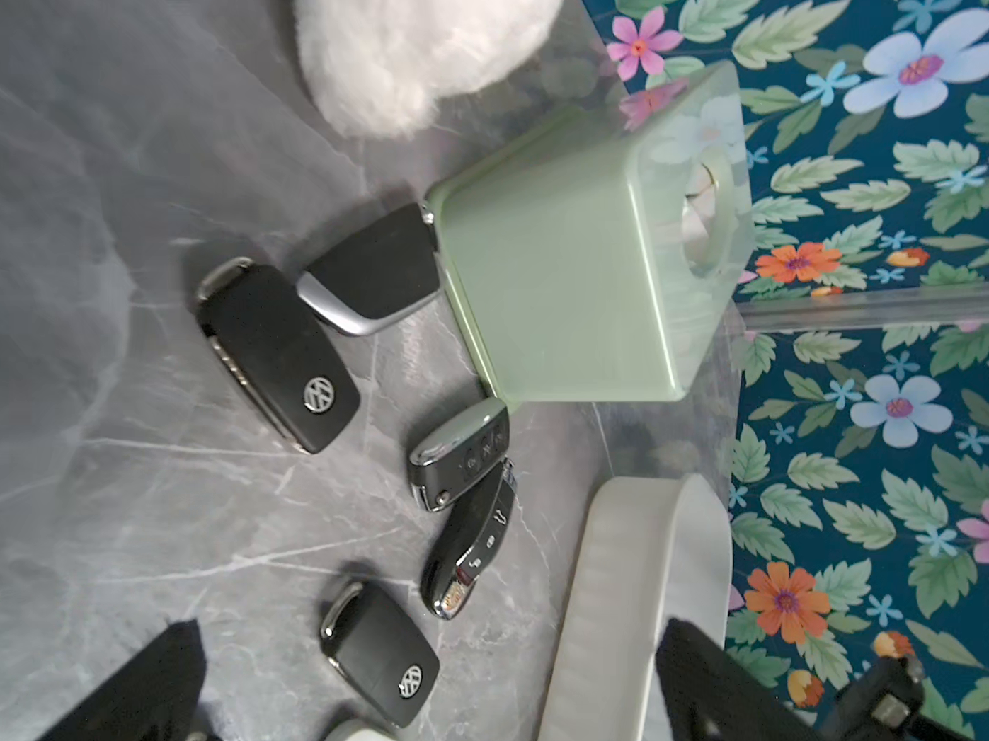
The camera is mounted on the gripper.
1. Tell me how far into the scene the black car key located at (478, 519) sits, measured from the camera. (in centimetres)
23.6 centimetres
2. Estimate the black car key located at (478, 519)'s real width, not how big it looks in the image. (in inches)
1.2 inches
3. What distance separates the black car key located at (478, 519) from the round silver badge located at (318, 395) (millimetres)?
109 millimetres
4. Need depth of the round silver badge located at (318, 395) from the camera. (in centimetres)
17.1 centimetres
